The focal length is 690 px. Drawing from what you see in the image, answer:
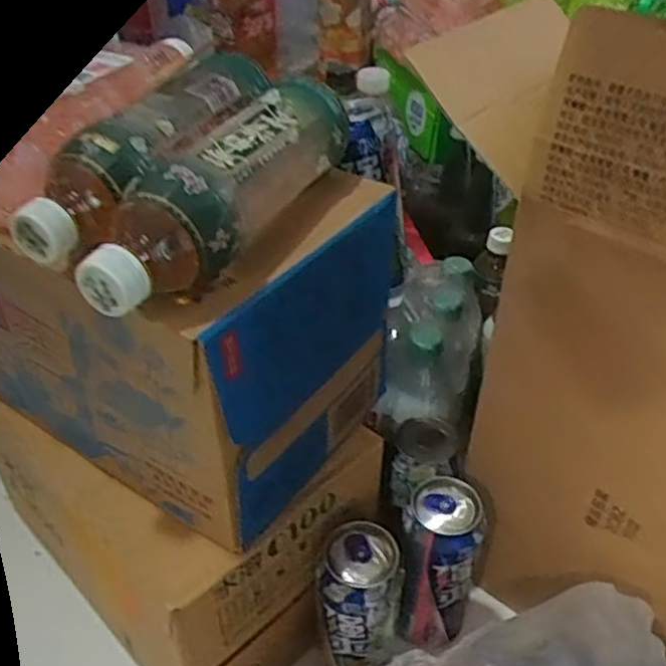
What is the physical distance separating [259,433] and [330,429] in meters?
0.106

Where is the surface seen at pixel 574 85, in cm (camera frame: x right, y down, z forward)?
(12.9, -13.2, 37.0)

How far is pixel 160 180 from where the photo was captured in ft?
1.087

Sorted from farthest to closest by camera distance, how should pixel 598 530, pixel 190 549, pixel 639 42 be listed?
pixel 598 530
pixel 190 549
pixel 639 42

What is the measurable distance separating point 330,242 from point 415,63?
0.465 feet

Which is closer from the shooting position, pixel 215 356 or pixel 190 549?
pixel 215 356

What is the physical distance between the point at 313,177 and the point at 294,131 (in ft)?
0.116

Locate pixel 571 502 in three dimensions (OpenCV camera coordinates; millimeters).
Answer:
(178, 127, 517)

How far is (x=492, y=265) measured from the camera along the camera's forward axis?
77.4cm

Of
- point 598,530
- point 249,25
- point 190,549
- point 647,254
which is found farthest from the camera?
point 249,25

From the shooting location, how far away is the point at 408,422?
23.41 inches

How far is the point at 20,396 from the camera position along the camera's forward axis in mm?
539

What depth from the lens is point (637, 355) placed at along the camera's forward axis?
437 mm

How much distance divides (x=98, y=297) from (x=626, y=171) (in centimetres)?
27.9

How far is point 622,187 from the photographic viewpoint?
1.228ft

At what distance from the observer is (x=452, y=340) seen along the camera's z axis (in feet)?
2.020

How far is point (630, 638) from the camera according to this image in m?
0.478

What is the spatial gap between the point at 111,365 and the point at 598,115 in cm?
30.7

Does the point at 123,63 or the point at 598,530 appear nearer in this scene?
the point at 123,63

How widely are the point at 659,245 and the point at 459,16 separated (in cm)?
65.8

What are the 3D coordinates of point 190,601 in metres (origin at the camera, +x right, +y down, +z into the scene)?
(-0.089, 0.168, 0.433)

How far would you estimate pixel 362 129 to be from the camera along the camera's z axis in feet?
1.781
